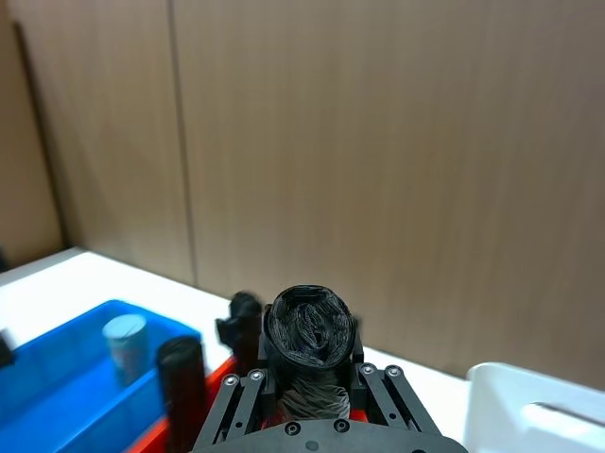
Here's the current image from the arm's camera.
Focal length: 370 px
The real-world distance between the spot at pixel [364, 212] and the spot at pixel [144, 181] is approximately 42.4 cm.
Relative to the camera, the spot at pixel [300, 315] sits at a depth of 14.8 cm.
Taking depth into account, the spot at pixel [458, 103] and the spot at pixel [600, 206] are 17.8 cm apart.
